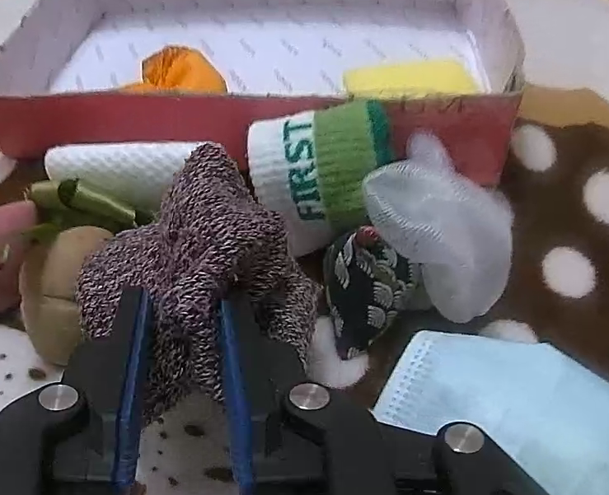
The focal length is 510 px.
From where the picture was taken, the point at (x=185, y=15) is about 334 mm away.
From where the picture was taken, the translucent white cap at (x=442, y=226) is about 148 mm away.
From where the picture was taken, the pale blue face mask at (x=564, y=448) is about 122 mm away.
From where the picture was taken, the mottled purple-grey knit sock at (x=195, y=252) is about 123 mm away.
From where the picture was taken, the yellow sponge at (x=409, y=77) is about 240 mm away.
From where the picture was taken, the point at (x=234, y=235) is about 123 mm away.
Comparing the white waffle-knit roll at (x=121, y=162) and the point at (x=444, y=273), the more distant object is the white waffle-knit roll at (x=121, y=162).
Measured in 3D, the distance from the white waffle-knit roll at (x=121, y=162) to the point at (x=234, y=235) is 85 mm.
